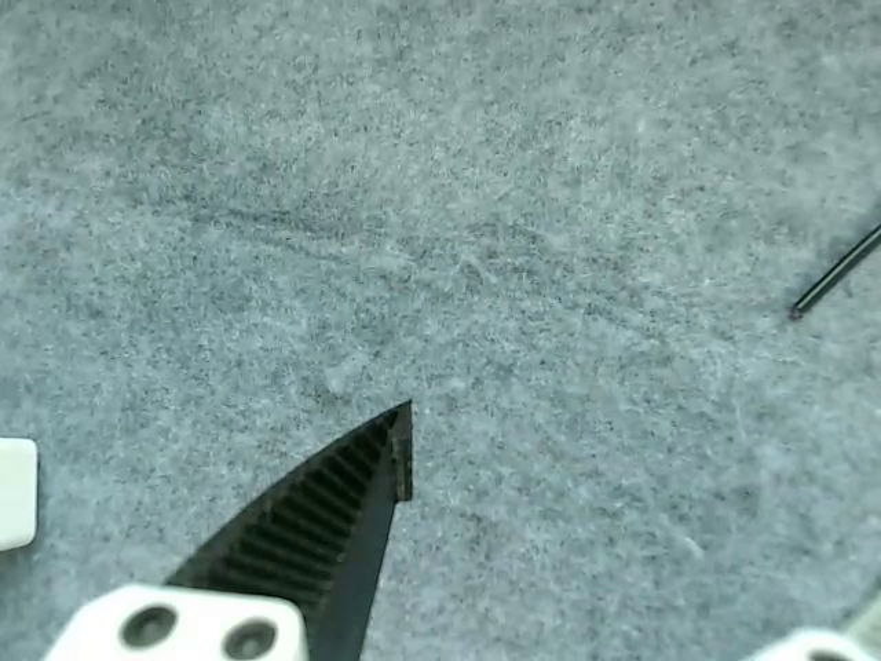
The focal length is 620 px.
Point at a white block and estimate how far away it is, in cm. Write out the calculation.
Location: (15, 488)
Edge pixels: (19, 438), (19, 547)
Size in the image = 547 - 438 = 109 px
Real size ≈ 2.9 cm
Depth = focal length * real size / size in the image = 620 * 2.9 / 109 = 16.5 cm
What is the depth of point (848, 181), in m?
0.166
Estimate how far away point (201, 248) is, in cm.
17.9
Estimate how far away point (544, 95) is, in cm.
17.6
